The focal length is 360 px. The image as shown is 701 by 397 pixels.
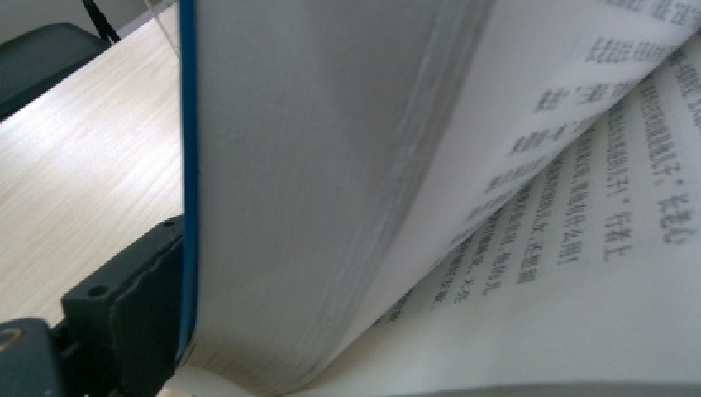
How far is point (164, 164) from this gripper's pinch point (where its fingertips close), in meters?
0.249

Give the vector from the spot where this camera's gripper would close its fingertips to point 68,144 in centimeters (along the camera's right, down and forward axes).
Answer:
(-27.4, -5.8, 21.9)

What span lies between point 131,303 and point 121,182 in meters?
0.274

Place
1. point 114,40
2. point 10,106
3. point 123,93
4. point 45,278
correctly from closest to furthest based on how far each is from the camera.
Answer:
point 45,278, point 123,93, point 10,106, point 114,40

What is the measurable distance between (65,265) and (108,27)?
1.158 metres

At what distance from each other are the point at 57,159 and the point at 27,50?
1109 millimetres

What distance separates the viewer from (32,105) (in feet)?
1.262

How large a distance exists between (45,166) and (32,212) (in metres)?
0.055

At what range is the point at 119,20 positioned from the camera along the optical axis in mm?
1632

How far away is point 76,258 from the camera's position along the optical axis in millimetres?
252

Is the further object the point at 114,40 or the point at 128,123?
the point at 114,40

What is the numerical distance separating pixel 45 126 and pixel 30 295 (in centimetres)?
20.1

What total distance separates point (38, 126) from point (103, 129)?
8.0 centimetres

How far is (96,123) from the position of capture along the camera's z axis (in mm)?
347

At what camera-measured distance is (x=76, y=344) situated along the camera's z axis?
60 millimetres

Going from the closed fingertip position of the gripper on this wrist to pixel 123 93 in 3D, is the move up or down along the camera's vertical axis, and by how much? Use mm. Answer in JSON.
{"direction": "up", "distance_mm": 118}

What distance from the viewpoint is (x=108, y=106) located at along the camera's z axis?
1.186ft

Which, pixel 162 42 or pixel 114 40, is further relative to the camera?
pixel 114 40

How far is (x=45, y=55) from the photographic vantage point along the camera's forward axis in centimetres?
103.7

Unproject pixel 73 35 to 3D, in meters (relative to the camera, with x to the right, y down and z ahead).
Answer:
(-0.860, -0.507, 1.105)

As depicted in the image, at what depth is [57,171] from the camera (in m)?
0.312

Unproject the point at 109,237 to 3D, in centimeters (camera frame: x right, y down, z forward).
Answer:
(-17.5, 2.8, 25.9)

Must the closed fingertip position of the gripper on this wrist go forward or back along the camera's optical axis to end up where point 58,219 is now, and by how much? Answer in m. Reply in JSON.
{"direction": "forward", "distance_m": 0.163}

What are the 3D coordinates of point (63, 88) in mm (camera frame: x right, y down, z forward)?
(-320, -123, 397)

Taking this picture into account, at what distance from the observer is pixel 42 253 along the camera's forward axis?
259 mm

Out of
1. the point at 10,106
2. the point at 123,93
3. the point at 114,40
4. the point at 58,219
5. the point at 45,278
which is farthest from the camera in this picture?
the point at 114,40
